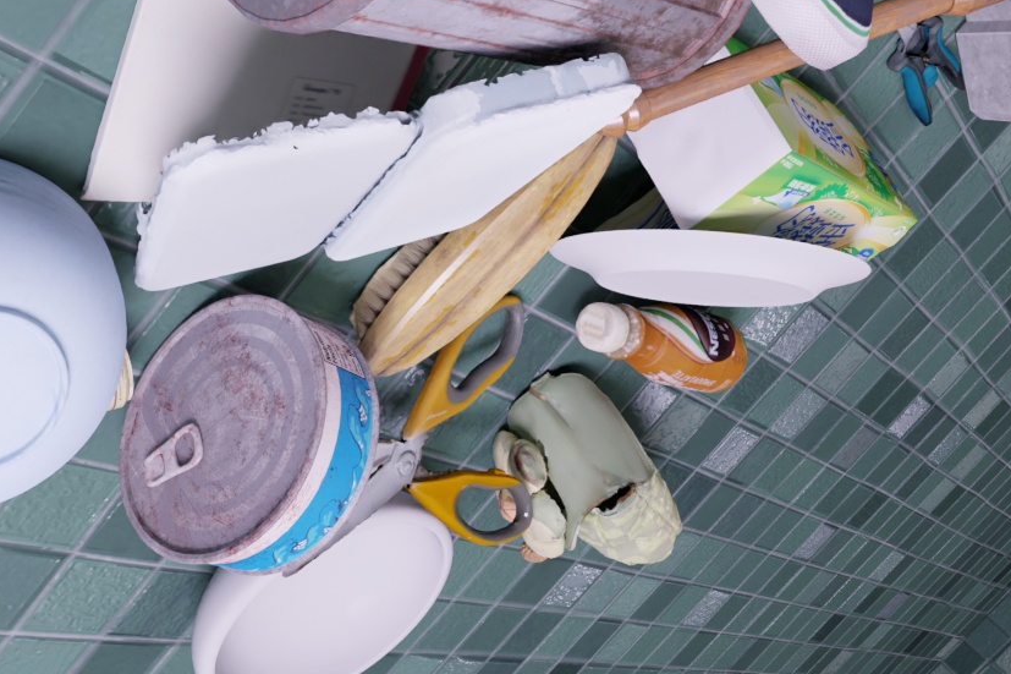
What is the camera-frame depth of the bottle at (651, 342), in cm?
79.8
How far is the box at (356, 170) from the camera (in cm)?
48.1
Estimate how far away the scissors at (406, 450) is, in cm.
67.3
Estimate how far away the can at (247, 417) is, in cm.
55.1
